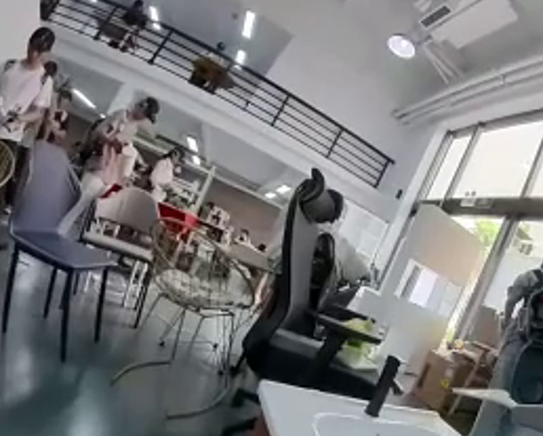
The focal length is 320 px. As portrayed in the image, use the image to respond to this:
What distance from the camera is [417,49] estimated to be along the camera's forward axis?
215.76 inches

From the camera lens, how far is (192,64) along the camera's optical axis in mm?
6510

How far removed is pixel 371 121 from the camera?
6.940 m

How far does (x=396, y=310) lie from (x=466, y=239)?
1.291 m

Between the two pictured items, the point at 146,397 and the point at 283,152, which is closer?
the point at 146,397

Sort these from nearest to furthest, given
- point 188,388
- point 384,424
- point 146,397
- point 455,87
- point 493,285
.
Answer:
point 384,424 < point 146,397 < point 188,388 < point 493,285 < point 455,87

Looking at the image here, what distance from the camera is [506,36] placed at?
4145mm

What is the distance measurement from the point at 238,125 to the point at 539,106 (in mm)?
5216

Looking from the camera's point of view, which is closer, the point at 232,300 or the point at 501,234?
the point at 232,300

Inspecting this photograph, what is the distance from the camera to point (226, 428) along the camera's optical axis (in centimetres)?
114.0

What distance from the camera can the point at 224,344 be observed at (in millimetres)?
2332

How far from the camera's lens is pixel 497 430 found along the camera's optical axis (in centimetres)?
126.9

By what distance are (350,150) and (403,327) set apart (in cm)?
450.5

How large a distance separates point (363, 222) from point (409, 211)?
1185 mm

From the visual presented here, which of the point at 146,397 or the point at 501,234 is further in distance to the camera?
the point at 501,234

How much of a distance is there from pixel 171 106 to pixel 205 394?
5853 mm

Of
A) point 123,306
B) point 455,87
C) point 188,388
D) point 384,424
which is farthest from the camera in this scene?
point 455,87

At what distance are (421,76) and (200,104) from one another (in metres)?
4.356

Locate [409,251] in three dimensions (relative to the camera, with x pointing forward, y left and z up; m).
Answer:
(3.351, -1.499, -0.329)

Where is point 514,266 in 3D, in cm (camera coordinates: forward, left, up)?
(312.8, -292.6, -45.0)

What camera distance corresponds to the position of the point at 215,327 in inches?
106.42

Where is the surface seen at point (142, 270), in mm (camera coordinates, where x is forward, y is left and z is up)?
(2834, 1093, -390)

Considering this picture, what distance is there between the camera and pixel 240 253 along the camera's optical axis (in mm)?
1849
